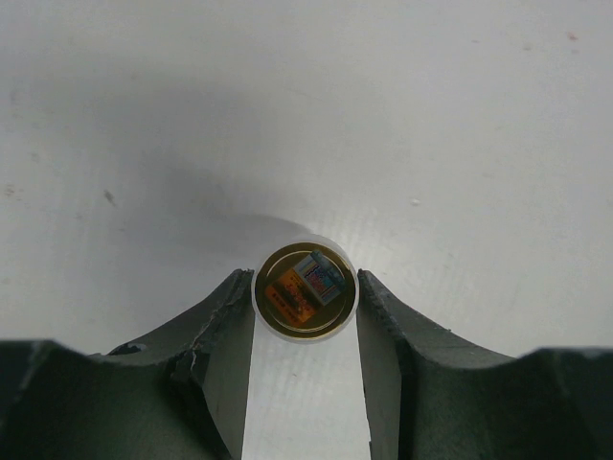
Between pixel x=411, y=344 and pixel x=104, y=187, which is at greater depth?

My answer is pixel x=104, y=187.

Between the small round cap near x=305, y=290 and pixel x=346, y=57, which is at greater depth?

My answer is pixel x=346, y=57.

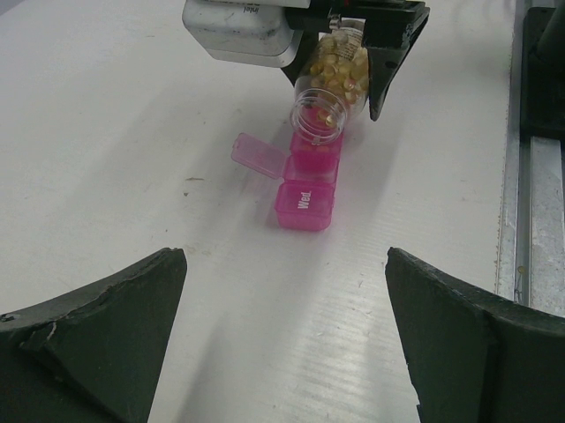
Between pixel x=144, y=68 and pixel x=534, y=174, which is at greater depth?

My answer is pixel x=144, y=68.

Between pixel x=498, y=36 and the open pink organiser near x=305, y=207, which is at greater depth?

My answer is pixel x=498, y=36.

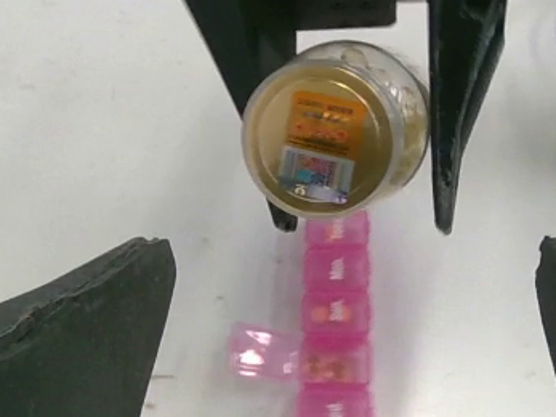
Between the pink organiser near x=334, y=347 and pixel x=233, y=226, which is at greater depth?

My answer is pixel x=233, y=226.

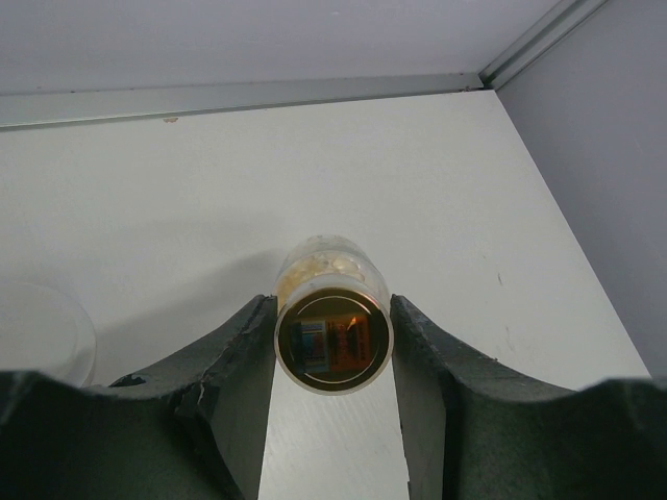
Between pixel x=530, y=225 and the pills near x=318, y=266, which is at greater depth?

My answer is pixel x=530, y=225.

